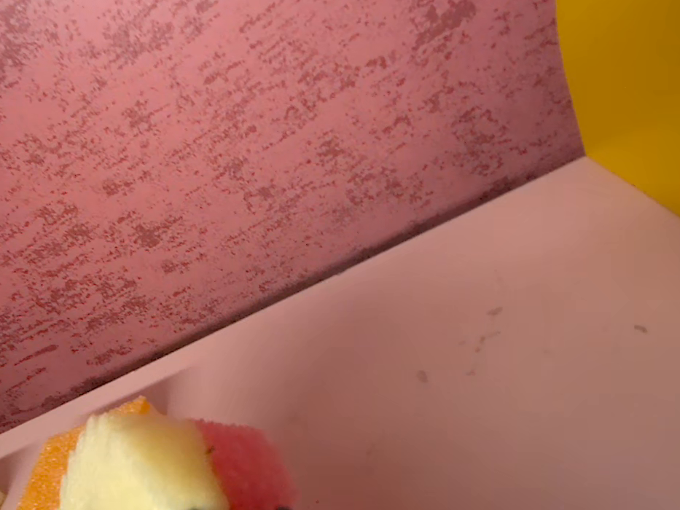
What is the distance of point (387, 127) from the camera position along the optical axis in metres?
0.40

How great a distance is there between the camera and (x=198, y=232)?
1.392 feet

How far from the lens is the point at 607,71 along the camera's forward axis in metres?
0.22

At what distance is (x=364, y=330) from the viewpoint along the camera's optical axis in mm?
243

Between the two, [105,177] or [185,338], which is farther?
[185,338]

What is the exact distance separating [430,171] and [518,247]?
19.0 cm

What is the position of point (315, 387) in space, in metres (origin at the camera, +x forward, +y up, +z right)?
(0.228, -0.057, -0.013)

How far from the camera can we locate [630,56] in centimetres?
20.1

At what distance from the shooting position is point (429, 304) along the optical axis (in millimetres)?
239

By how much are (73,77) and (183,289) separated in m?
0.20

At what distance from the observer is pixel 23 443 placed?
0.971 feet

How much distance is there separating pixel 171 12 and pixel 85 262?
227 mm

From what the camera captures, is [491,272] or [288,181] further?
[288,181]

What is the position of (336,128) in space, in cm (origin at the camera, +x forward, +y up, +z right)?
(39.4, 9.2, -0.7)

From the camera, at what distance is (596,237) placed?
0.23m

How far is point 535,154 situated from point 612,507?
317 millimetres

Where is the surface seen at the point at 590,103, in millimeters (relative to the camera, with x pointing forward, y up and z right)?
(244, 61, 104)

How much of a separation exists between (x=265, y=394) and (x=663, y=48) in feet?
0.63

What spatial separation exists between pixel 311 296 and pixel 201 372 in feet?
0.25

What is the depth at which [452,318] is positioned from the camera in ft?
0.74

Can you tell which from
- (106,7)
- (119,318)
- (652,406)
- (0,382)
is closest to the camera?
(652,406)

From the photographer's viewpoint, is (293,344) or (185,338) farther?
(185,338)

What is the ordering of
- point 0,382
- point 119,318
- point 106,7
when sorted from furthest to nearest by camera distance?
point 0,382, point 119,318, point 106,7
